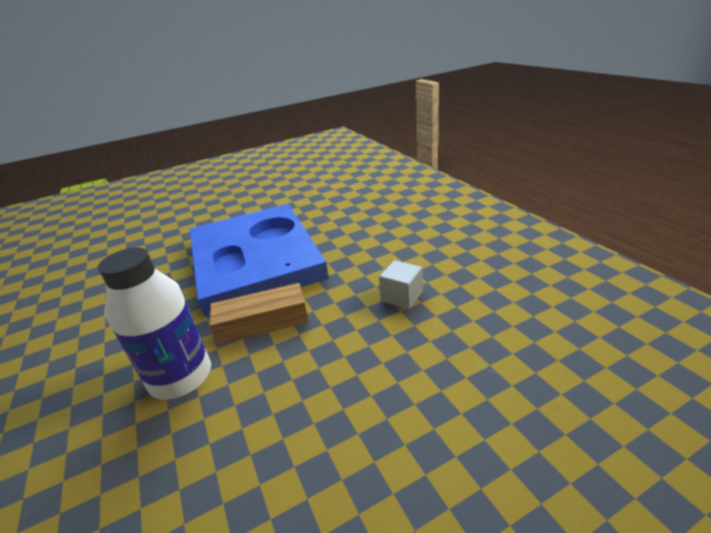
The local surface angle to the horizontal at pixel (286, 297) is 0°.
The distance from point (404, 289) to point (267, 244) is 0.169 m.
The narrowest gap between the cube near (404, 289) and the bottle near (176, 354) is 0.153 m.
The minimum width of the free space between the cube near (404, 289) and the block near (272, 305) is 0.067 m.
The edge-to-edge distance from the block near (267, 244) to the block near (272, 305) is 0.015 m.
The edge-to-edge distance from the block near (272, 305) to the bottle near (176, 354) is 0.012 m.
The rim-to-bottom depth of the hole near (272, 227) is 0.014 m.
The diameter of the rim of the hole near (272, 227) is 0.053 m.
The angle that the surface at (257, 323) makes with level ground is 90°.
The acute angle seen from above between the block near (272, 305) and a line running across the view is 15°.
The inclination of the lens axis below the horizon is 34°.
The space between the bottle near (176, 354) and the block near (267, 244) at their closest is 0.044 m.
